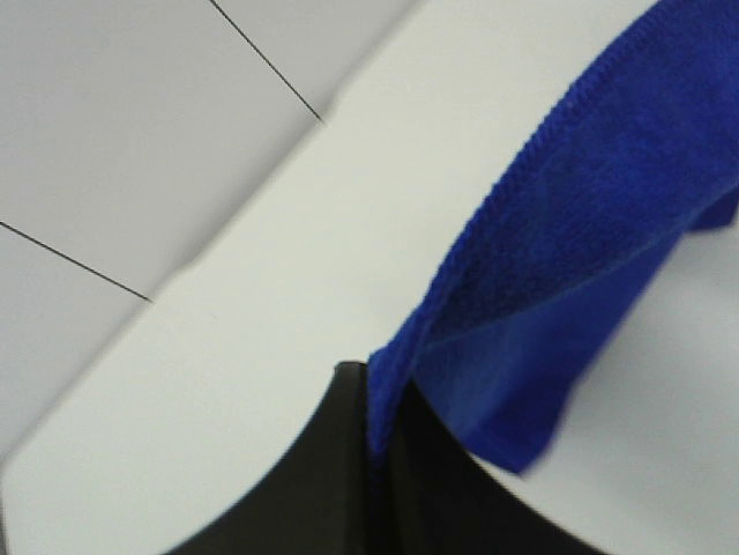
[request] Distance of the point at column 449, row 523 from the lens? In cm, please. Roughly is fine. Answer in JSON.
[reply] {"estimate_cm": 6}
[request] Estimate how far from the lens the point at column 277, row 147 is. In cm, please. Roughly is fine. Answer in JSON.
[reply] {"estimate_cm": 73}
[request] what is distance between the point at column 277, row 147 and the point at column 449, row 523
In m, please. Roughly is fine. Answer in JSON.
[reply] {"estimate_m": 0.69}
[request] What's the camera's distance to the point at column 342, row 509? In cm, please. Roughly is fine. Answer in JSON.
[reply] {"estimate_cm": 7}
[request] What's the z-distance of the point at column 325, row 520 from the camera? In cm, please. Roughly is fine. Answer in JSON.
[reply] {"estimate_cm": 6}
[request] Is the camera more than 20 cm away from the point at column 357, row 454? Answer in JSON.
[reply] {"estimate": false}
